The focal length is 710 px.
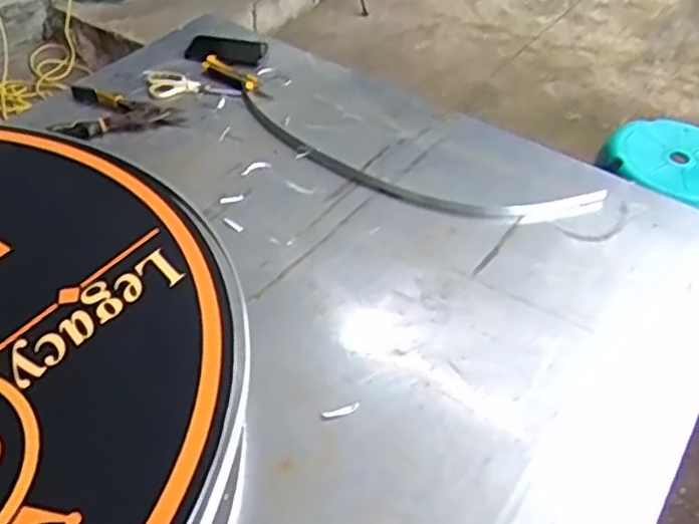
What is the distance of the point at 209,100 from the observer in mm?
1450

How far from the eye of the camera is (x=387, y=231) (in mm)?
1162

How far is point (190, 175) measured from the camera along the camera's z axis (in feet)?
4.191

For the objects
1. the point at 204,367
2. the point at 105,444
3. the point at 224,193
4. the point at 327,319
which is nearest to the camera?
the point at 105,444

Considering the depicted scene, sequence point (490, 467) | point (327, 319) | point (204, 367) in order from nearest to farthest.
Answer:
1. point (204, 367)
2. point (490, 467)
3. point (327, 319)

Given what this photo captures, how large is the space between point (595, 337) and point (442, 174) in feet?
1.430

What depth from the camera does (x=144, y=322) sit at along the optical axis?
30.86 inches

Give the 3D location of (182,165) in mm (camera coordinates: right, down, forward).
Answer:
(-305, -177, 1289)

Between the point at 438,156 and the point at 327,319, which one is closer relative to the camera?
the point at 327,319

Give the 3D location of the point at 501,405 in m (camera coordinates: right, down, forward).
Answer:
(0.198, 0.186, 0.922)

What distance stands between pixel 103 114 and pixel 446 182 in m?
0.665

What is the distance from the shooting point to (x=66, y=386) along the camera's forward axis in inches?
28.24

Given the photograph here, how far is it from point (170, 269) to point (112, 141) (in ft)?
1.882

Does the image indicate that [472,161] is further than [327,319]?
Yes

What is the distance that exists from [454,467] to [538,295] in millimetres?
319

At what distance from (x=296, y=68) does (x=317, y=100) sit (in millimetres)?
115

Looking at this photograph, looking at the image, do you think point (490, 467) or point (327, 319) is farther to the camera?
point (327, 319)

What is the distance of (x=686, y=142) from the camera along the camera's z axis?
4.689 ft

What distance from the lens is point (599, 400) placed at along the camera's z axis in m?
0.927

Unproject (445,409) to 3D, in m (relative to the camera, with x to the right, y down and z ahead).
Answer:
(0.125, 0.191, 0.920)

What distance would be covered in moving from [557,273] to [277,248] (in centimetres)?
44.4

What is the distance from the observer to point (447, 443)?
0.877m

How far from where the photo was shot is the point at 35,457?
2.154ft
